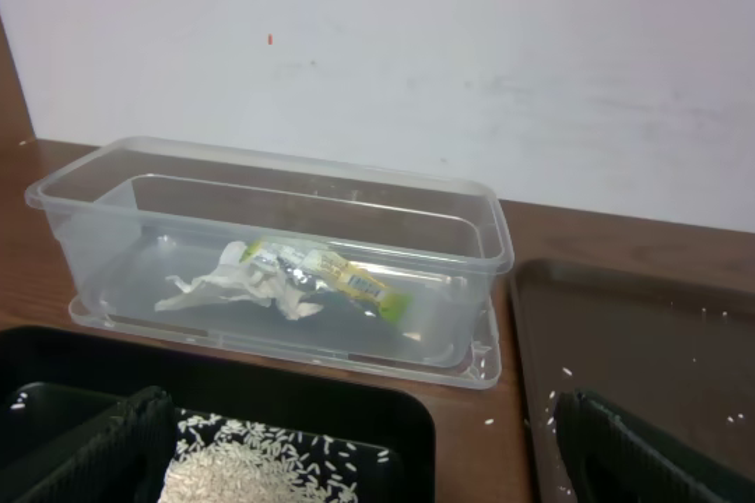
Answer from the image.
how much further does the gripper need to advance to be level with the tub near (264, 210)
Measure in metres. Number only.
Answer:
0.312
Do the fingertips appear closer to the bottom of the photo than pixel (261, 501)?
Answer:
no
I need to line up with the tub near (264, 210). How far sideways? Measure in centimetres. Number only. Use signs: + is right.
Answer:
-9.1
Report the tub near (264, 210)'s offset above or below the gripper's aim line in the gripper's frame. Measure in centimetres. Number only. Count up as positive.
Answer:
-7.3
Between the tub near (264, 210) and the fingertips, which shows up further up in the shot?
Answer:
the tub near (264, 210)
